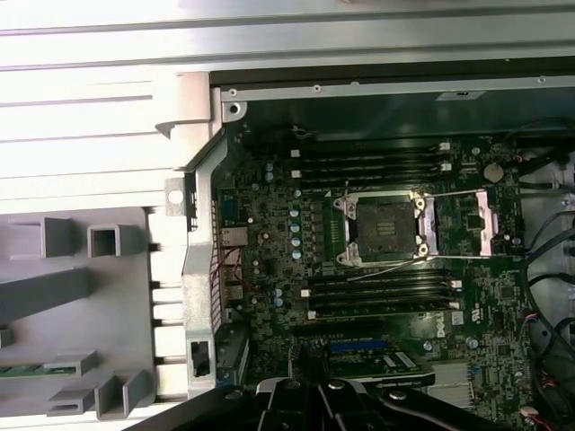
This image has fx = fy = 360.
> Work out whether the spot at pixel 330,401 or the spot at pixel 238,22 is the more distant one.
the spot at pixel 238,22
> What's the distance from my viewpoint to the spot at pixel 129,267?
about 37 cm
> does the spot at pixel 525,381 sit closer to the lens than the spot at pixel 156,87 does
no
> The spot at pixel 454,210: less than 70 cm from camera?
yes
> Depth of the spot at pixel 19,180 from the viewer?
about 38 cm
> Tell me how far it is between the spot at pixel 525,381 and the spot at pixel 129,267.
about 42 cm
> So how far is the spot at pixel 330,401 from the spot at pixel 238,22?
about 39 cm
